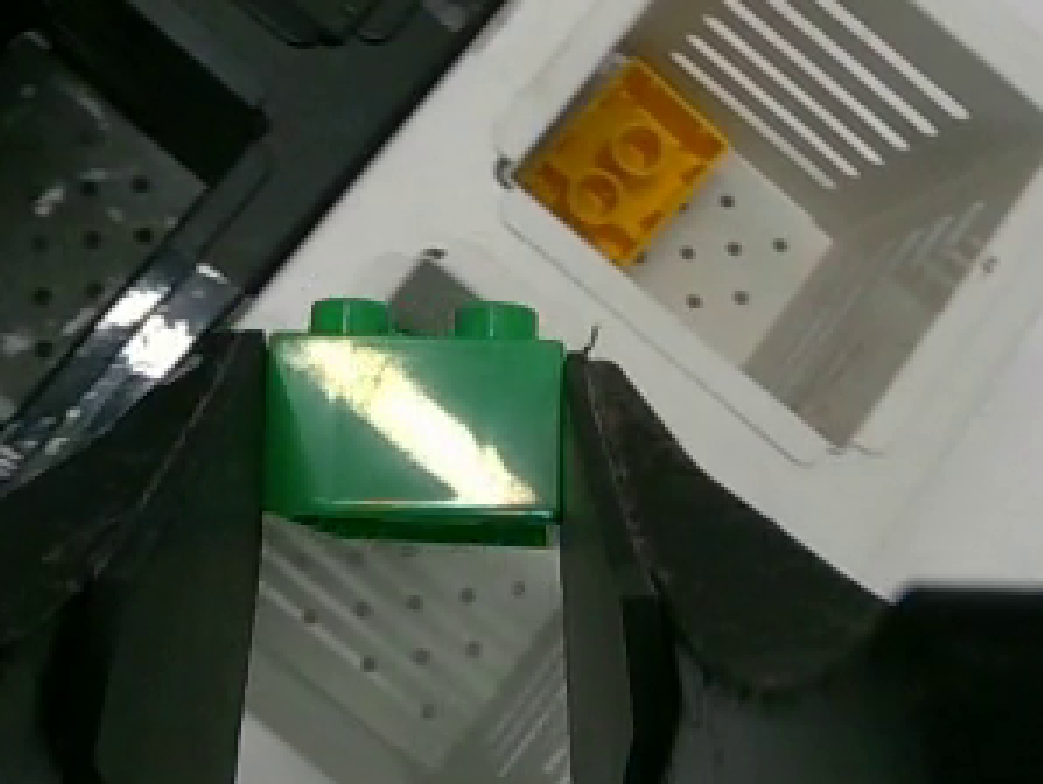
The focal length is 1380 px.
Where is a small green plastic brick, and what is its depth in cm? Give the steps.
Position in the image: (404, 435)
Edge pixels: (410, 538), (416, 338)
Size in pixels = sqrt((416 - 410)^2 + (538 - 338)^2) = 200 px
Actual size: about 2.1 cm
Depth = focal length * actual size / size in pixels = 1380 * 2.1 / 200 = 14.5 cm
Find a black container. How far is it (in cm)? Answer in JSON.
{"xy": [29, 57], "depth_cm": 32.8}
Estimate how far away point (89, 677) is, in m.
0.079
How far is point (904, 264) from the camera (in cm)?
27.5
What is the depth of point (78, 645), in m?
0.077
